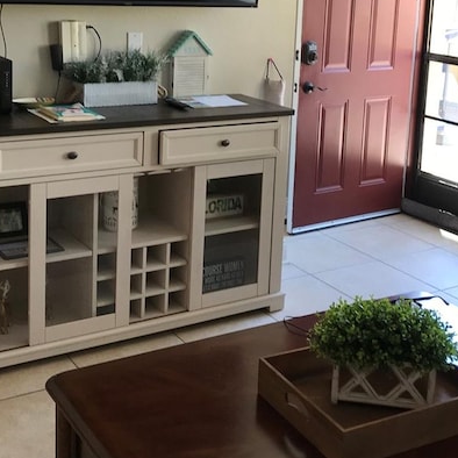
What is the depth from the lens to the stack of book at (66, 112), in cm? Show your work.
Opposite edges: (34, 114), (103, 115)
Real size across the view ≈ 24.6 cm
Size in the image = √((103 − 34)² + (115 − 114)²) = 69 px
Focal length ≈ 820 px
Depth = focal length × real size / size in the image = 820 × 24.6 / 69 = 292.3 cm
